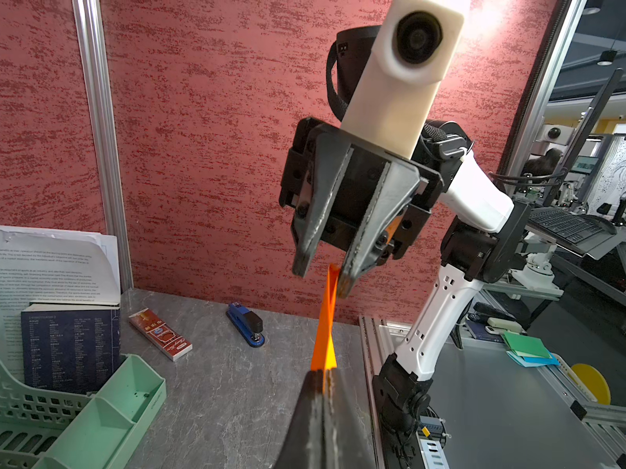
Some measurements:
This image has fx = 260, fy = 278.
Question: I'd like to know which is nearer the camera: the dark book at (71,344) or the blue stapler at (247,324).
Answer: The dark book.

Question: What distance separates the red booklet at (160,333) from the camera?
Answer: 0.664 metres.

Question: farther from camera: point (419,45) than point (510,403)? Write 1 for yes and 0 for no.
Answer: 0

Question: So how far away from us is point (19,238) in this picture?
Answer: 0.434 metres.

Question: What depth would a depth sensor at the camera report for point (107,389)?
Answer: 0.457 metres.

Question: Work out which of point (495,337) and point (396,117) is closer to the camera.
Answer: Point (396,117).

Question: what is distance of point (465,301) to the camera
Answer: 0.441 metres.

